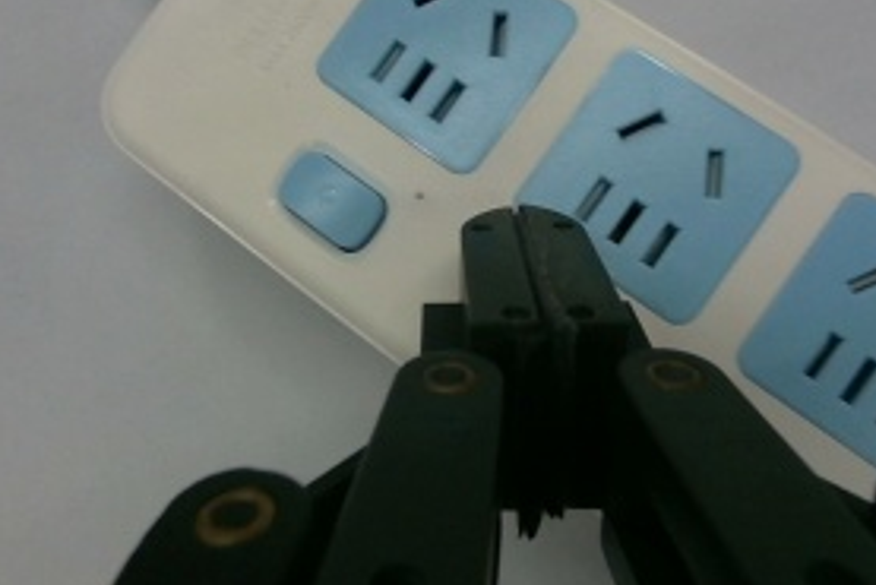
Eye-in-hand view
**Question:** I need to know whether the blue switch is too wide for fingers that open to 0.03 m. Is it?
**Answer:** No

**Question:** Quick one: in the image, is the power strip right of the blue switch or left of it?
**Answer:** Right

